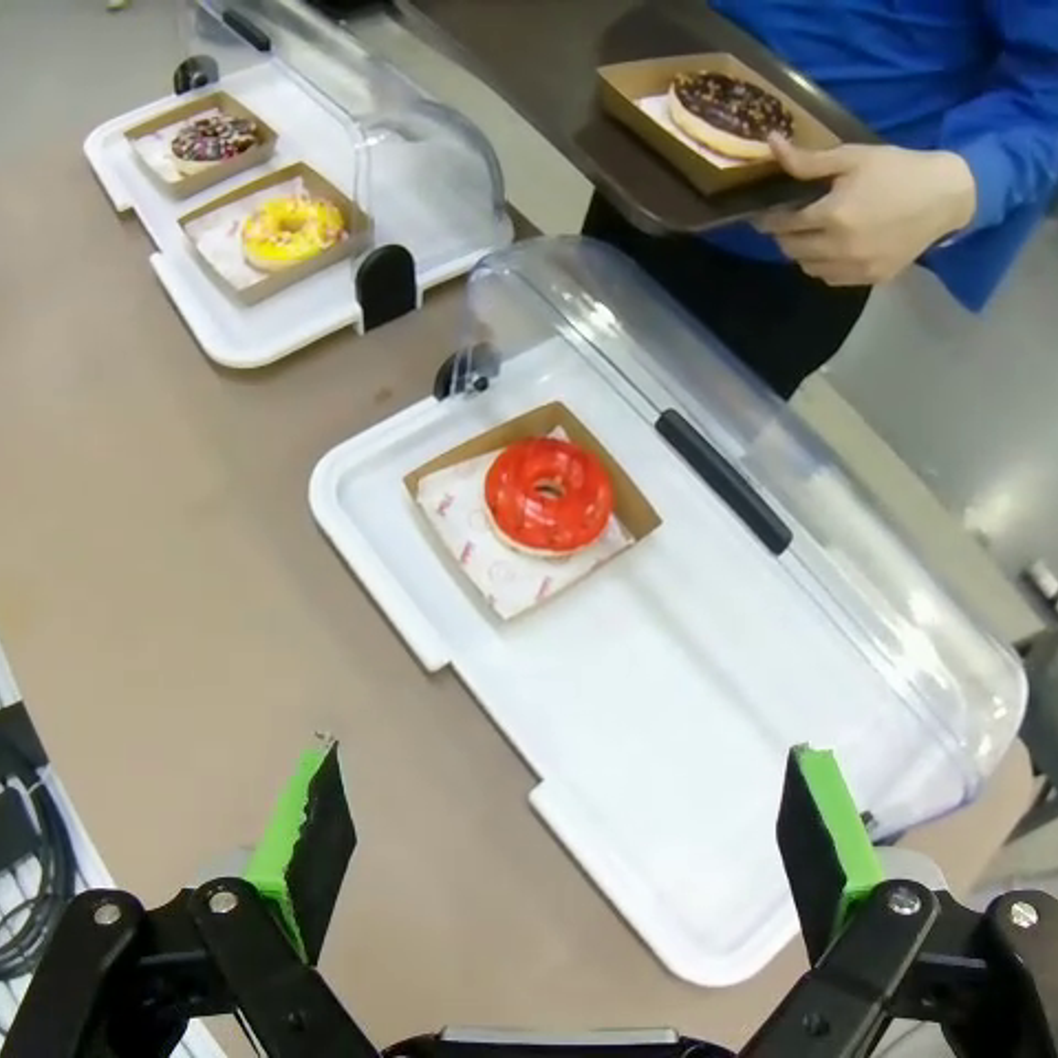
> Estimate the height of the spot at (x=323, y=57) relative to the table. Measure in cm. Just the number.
19.4
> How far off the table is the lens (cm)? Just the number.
51.2
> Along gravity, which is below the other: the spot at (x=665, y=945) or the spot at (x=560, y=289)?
spot at (x=665, y=945)
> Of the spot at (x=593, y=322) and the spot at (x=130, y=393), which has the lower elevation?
spot at (x=130, y=393)
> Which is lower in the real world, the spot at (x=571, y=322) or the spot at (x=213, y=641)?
spot at (x=213, y=641)
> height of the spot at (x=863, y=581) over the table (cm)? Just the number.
18.6
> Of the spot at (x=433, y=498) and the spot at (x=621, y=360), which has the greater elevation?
spot at (x=621, y=360)
